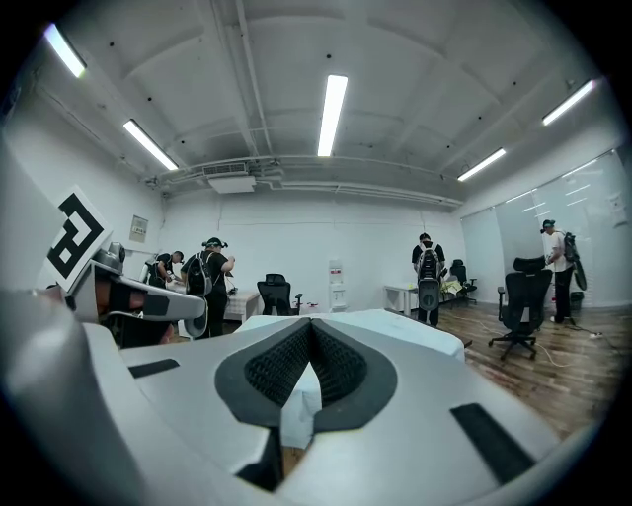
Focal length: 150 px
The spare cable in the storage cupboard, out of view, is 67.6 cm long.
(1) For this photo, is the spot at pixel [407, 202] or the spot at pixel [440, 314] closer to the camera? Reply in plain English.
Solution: Going with the spot at pixel [440, 314].
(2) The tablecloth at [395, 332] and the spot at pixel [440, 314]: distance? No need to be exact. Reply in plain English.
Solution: Around 296 cm, point to point.
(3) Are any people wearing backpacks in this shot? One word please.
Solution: Yes
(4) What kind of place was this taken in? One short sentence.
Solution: It's a white-walled indoor workspace with ceiling strip lights.
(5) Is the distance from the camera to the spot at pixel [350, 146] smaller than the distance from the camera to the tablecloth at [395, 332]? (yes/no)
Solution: No
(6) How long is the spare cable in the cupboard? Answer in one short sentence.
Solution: The spare cable is 67.6 cm long.
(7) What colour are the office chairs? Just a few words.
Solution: They're black
